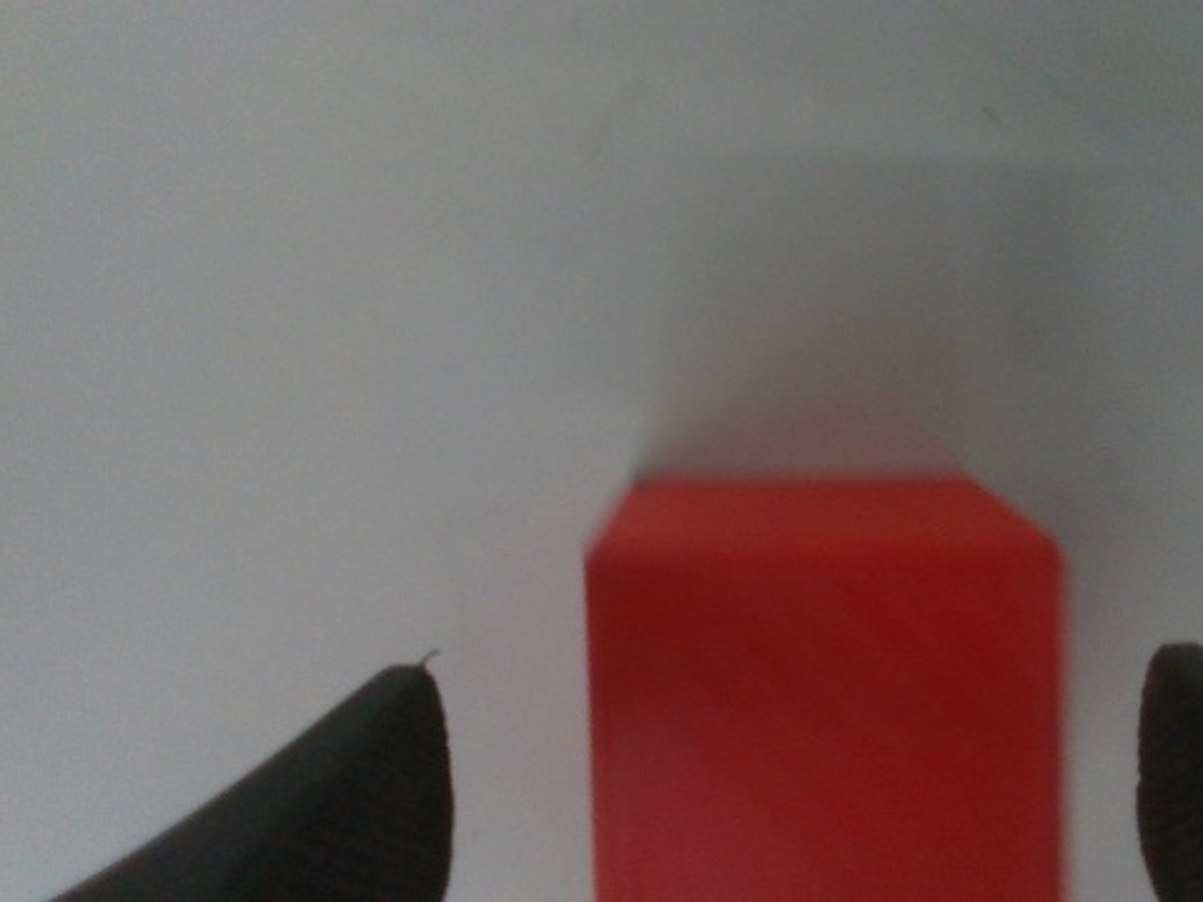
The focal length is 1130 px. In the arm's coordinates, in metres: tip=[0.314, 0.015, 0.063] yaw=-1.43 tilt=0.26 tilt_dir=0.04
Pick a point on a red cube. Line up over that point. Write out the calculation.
Red cube: pixel (823, 690)
Where the gripper would land: (802, 729)
Gap right in the picture ≈ 0.003 m
Gap up in the picture ≈ 0.005 m
Picture right, in the arm's axes = (cos(yaw), sin(yaw)) = (cos(-1.43), sin(-1.43)) = (0.140, -0.990)
Picture up, in the arm's axes = (-sin(yaw), cos(yaw)) = (0.990, 0.140)
Move = gap right * picture right + gap up * picture up = 0.003 * (0.140, -0.990) + 0.005 * (0.990, 0.140) = (0.005, -0.002) m
New position = tip + move = (0.314, 0.015) + (0.005, -0.002) = (0.319, 0.013) m
Length of the move = sqrt(0.005^2 + (-0.002)^2) = 0.005 m
Lined up before the move (within 0.02 m)? 0.005 < 0.02, so yes
